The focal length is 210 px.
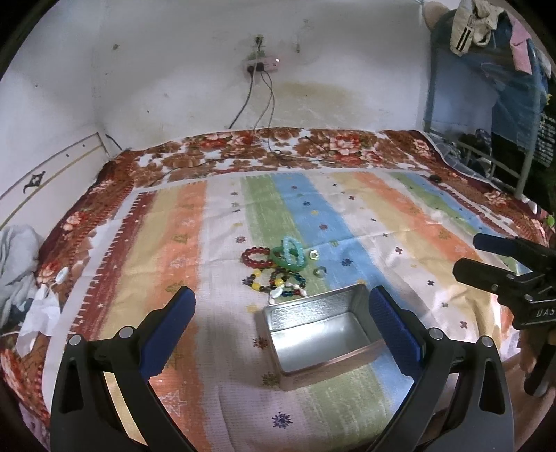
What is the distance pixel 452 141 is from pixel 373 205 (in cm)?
130.3

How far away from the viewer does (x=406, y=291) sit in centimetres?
33.3

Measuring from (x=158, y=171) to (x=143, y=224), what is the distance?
0.41 metres

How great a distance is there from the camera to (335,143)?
3.299 ft

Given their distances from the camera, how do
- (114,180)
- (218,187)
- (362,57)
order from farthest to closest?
(362,57) → (114,180) → (218,187)

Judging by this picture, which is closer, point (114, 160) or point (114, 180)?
point (114, 180)

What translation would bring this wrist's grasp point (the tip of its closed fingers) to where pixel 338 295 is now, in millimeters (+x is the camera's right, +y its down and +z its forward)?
(78, 56, 145)

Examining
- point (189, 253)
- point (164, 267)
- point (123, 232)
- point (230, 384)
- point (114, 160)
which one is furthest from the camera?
point (114, 160)

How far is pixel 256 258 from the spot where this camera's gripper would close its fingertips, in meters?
0.28

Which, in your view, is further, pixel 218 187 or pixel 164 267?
pixel 218 187

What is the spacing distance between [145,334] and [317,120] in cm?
126.8

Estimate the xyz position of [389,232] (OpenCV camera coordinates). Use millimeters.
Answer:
(268, 7, 486)

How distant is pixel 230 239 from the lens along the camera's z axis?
1.505ft

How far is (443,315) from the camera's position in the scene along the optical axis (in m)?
0.28

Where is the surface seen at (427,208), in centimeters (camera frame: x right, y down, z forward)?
(48.8, -7.0, 59.5)

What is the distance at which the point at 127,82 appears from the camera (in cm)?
73.5

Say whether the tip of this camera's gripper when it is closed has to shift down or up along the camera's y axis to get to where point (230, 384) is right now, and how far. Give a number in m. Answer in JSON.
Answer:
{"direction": "down", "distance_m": 0.157}

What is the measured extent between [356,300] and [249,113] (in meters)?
1.08

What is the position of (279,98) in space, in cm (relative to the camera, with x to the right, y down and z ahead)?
(-1.2, -71.2, 100.3)

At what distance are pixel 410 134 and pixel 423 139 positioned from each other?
0.10 metres

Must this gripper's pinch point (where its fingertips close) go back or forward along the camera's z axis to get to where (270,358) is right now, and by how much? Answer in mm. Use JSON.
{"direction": "forward", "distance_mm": 117}

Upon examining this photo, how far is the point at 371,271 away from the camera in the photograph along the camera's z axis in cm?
38.2

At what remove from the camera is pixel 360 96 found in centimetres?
105.4

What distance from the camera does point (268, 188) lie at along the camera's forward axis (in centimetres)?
66.6

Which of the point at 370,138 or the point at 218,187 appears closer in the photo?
the point at 218,187

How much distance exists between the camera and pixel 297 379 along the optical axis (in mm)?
188

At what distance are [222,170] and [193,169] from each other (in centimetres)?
14.0
